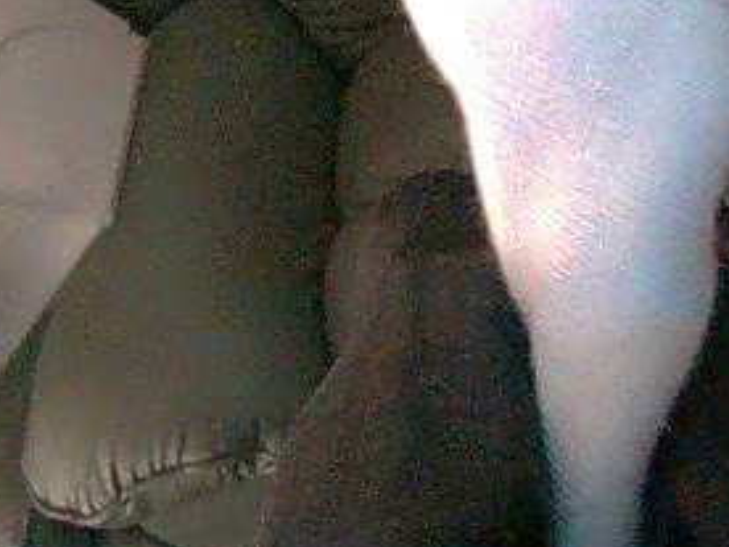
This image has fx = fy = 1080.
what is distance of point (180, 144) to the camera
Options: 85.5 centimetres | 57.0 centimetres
85.5 centimetres
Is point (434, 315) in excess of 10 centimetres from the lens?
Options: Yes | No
No
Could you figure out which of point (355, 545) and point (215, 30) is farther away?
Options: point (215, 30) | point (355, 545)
point (215, 30)
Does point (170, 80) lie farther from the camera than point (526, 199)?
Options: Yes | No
Yes
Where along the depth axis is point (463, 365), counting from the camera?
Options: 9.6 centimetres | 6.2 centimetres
6.2 centimetres
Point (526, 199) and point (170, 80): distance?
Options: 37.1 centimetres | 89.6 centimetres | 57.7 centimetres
89.6 centimetres
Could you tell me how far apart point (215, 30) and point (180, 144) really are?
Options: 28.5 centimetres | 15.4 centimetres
15.4 centimetres
